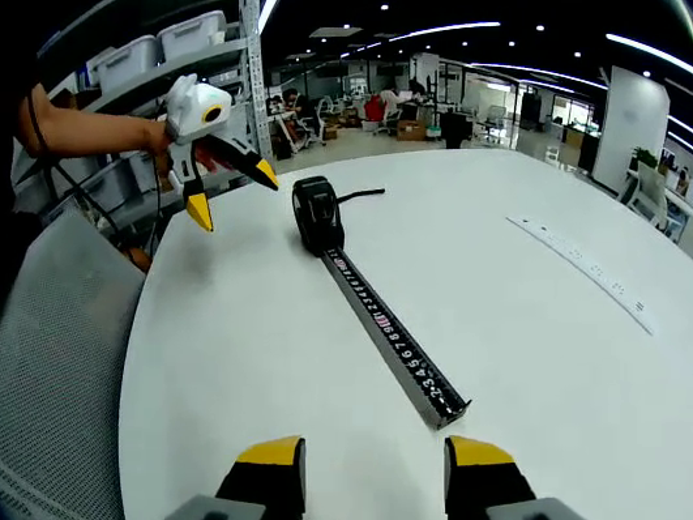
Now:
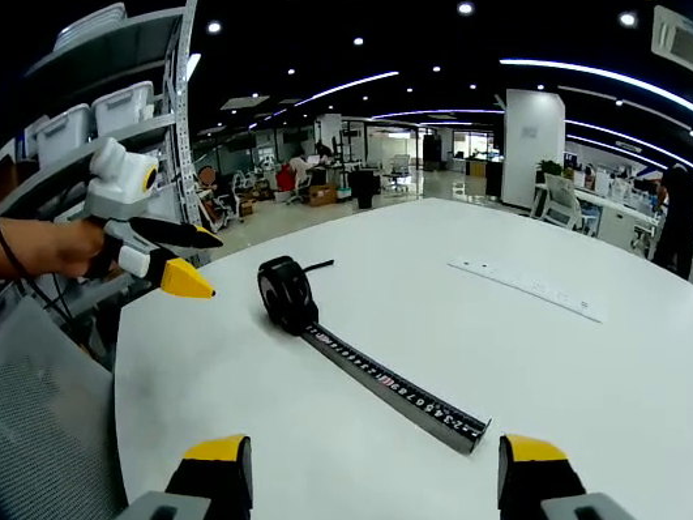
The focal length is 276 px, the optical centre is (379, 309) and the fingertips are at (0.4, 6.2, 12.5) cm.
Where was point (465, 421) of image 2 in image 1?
[446, 392]
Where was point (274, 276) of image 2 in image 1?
[303, 194]
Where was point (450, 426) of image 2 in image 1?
[426, 392]
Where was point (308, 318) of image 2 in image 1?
[332, 241]
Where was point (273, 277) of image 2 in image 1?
[301, 195]
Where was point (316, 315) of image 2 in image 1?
[342, 239]
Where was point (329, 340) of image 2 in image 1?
[345, 266]
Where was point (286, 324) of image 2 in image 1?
[308, 243]
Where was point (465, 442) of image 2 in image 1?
[433, 415]
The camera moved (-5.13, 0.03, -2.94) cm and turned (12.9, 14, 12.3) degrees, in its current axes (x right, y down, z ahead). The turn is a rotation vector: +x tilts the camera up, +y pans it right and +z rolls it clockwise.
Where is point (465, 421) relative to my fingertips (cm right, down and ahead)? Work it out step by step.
In image 1: (446, 392)
Lens distortion: too large to triangulate
Estimated depth ≈ 20.1 cm
Right of the camera ≈ 7.0 cm
Down from the camera ≈ 9.0 cm
From the fingertips = (right, down, depth) - fingertips = (7.0, 9.0, 20.1) - (0.4, 6.2, 12.5) = (6.6, 2.8, 7.6) cm
Between the fingers? no
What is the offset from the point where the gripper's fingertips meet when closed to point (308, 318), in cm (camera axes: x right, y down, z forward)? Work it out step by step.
In image 1: (332, 241)
Lens distortion: small
With the camera's turn undone = (332, 241) rotated by (-12.9, -14, -12.3) degrees = (253, 321)
Parallax in x = 253 - 308 = -55 px
Pixels from centre = 253 - 379 = -126 px
Depth = (focal length · move right - pixels from centre · move ahead) / parallax = (276 · (-5.13) - (-126) · (-2.94)) / (-55) = (-1415.88 - 370.44) / (-55) = -1786.32 / (-55) = 32.5 cm
Right of the camera ≈ -8.5 cm
Down from the camera ≈ 1.0 cm
From the fingertips = (right, down, depth) - fingertips = (-8.5, 1.0, 32.5) - (0.4, 6.2, 12.5) = (-8.9, -5.2, 20.0) cm
Between the fingers? no
